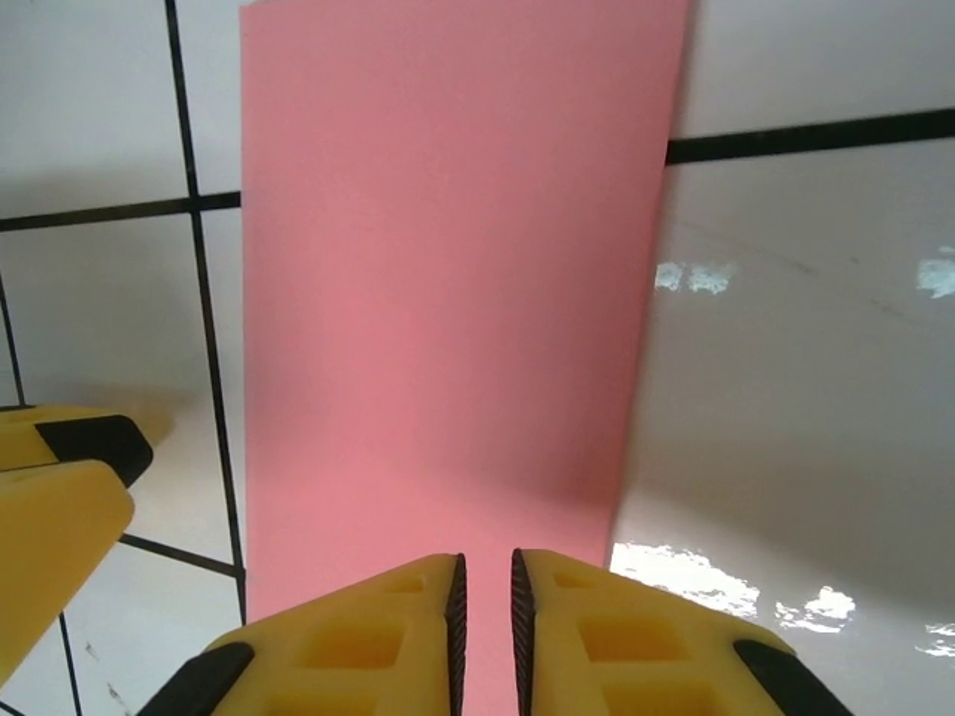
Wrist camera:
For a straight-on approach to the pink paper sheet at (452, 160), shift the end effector 0.7 centimeters left and 5.7 centimeters up.
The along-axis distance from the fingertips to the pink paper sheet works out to 5.0 centimeters.
